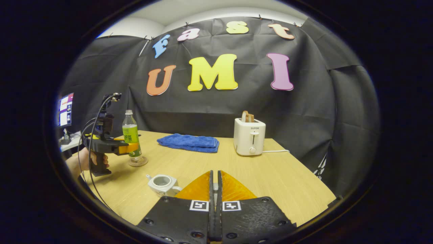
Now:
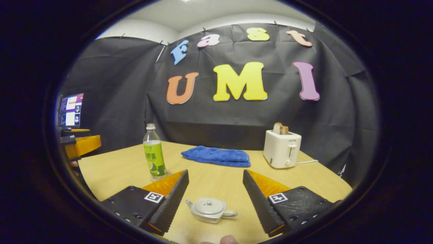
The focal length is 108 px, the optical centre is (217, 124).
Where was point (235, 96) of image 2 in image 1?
[207, 86]
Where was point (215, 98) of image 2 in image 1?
[189, 88]
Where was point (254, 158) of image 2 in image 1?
[223, 145]
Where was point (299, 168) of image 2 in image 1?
[266, 157]
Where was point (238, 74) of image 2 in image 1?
[211, 66]
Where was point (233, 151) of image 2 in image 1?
[204, 138]
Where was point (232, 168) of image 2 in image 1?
[200, 153]
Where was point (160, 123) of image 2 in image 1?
[141, 113]
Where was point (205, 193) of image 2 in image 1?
[170, 173]
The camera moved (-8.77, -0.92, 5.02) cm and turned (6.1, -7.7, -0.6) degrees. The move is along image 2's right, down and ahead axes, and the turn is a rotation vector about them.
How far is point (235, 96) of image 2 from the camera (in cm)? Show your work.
Match in image 1: (207, 86)
Lens distortion: too large to triangulate
Depth ≈ 67.2 cm
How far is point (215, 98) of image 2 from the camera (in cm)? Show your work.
Match in image 1: (189, 88)
Lens distortion: too large to triangulate
Depth ≈ 71.8 cm
